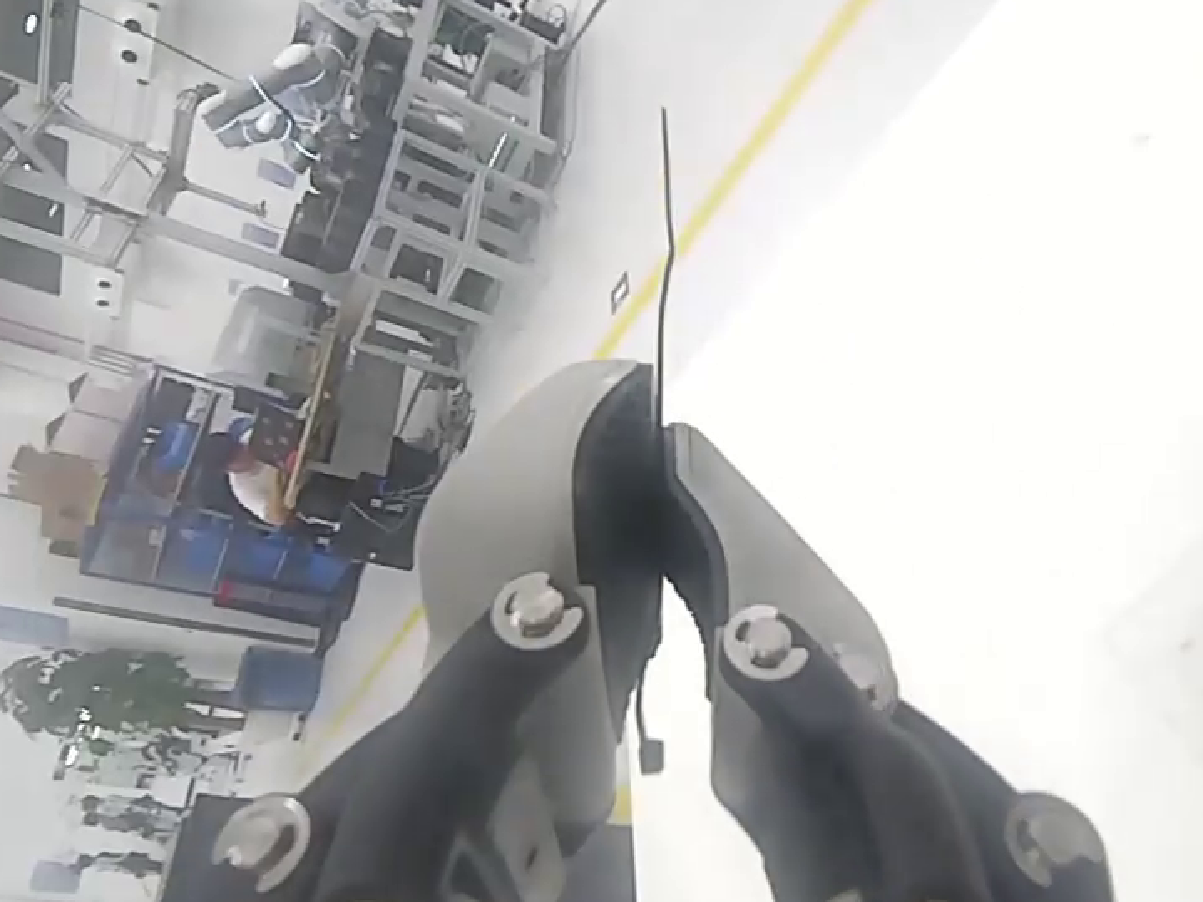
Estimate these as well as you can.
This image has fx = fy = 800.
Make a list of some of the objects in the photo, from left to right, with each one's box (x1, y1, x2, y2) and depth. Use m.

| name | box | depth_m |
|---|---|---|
| cardboard box | [8, 447, 105, 542] | 4.401 |
| blue storage bin | [151, 422, 201, 474] | 4.493 |
| blue storage bin | [156, 514, 229, 592] | 4.685 |
| blue storage bin | [226, 522, 291, 584] | 4.807 |

